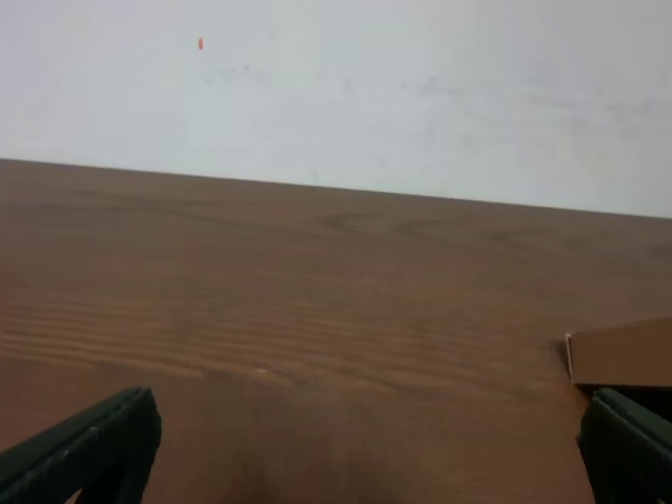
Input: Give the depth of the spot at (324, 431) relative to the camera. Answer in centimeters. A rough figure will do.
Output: Looks like 29 cm.
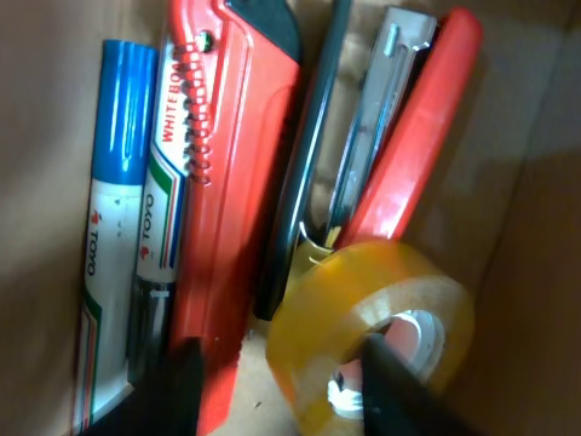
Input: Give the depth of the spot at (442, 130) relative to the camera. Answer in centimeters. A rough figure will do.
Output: Looks like 11 cm.
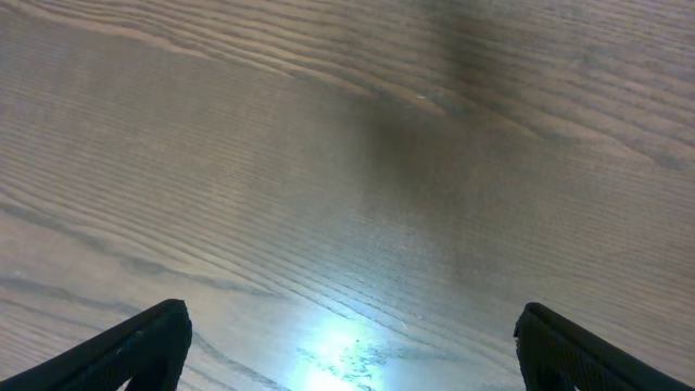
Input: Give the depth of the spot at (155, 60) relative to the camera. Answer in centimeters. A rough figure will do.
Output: Looks like 33 cm.
